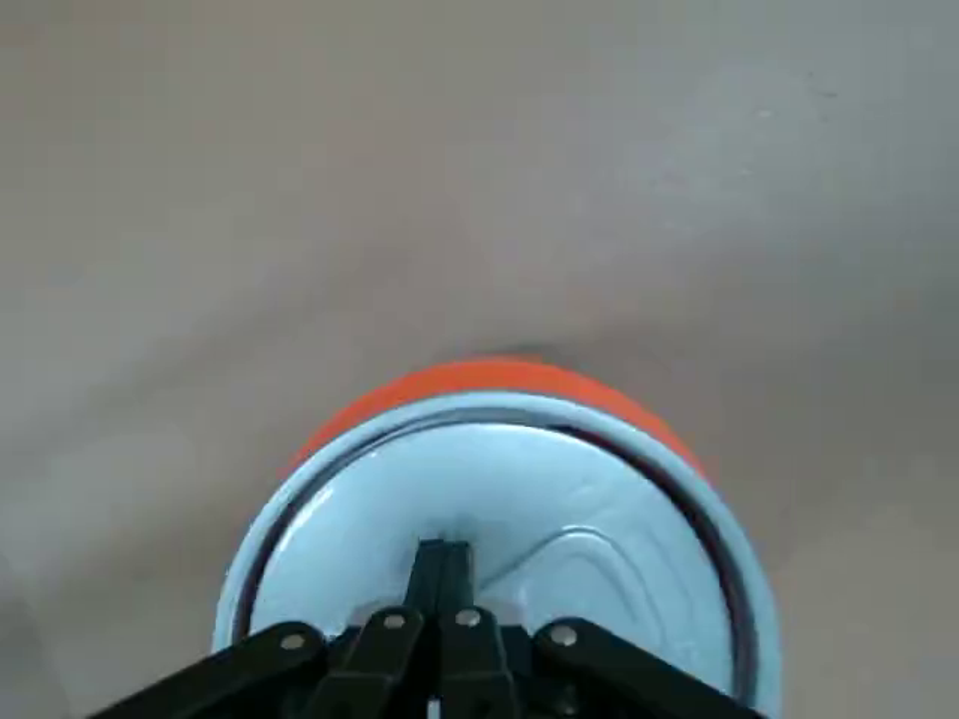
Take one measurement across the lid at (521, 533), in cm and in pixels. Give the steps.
True size ≈ 12.5 cm
Edge pixels: (267, 508), (721, 553)
Size in the image = √((721 - 267)² + (553 - 508)²) = 456 px
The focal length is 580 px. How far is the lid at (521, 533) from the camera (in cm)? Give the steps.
Distance from the camera = focal length · true size / size in the image = 580 · 12.5 / 456 = 15.9 cm
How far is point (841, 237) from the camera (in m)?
0.362
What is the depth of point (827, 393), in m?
0.365
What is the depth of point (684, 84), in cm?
36.3
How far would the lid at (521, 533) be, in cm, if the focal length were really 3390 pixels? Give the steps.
Distance from the camera = focal length · true size / size in the image = 3390 · 12.5 / 456 = 92.9 cm
